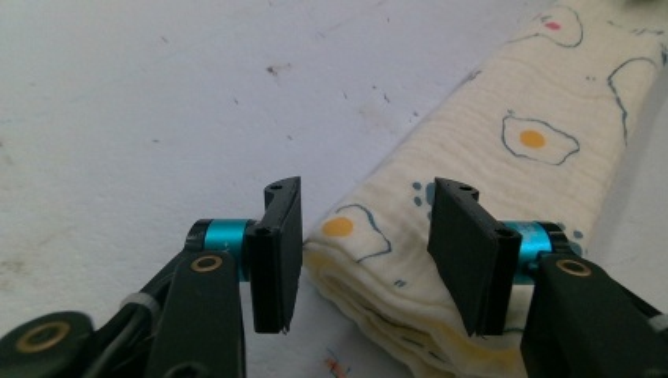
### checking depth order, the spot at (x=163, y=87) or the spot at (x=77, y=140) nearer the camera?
the spot at (x=77, y=140)

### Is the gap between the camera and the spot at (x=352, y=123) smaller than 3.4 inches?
no

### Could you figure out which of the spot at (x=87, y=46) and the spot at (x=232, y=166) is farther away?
the spot at (x=87, y=46)

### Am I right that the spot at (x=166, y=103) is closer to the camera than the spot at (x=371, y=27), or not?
yes

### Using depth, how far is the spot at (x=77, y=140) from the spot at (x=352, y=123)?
4.5 inches

